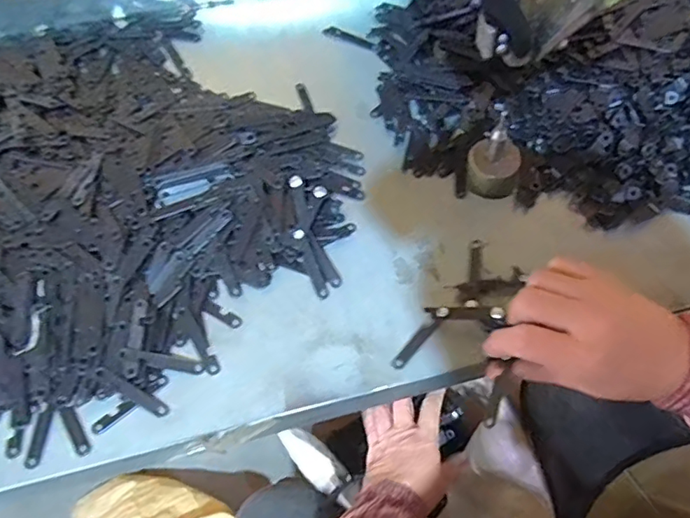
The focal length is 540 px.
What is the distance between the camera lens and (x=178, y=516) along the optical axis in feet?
3.154

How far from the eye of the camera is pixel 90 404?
36.0cm

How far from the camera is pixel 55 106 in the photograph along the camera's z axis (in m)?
0.480

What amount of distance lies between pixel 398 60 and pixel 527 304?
274mm

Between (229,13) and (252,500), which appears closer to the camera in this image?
(229,13)

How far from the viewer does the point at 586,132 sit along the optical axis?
16.61 inches

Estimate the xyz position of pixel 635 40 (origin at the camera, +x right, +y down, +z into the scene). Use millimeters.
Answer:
(253, -187, 457)

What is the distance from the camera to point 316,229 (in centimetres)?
41.1

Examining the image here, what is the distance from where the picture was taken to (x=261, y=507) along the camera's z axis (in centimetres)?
59.0

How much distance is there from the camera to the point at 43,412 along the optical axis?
362 millimetres

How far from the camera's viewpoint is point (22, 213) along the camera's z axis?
424 mm

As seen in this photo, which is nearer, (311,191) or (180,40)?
(311,191)

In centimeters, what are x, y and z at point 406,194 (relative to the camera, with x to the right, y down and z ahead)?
(5.1, -4.9, 42.9)

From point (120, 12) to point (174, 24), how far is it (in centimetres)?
4.9

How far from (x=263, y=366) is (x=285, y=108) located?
0.753 ft

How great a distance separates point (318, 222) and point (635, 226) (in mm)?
239

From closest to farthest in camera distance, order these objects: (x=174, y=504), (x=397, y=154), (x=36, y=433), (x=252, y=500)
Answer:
1. (x=36, y=433)
2. (x=397, y=154)
3. (x=252, y=500)
4. (x=174, y=504)

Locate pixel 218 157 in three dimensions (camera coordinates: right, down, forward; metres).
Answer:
(-0.090, -0.072, 0.430)

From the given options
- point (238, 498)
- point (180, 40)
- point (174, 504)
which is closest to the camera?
point (180, 40)

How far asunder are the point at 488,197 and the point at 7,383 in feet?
1.166

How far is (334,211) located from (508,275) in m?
0.140

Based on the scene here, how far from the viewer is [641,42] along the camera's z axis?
455 millimetres

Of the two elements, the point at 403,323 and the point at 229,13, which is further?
the point at 229,13
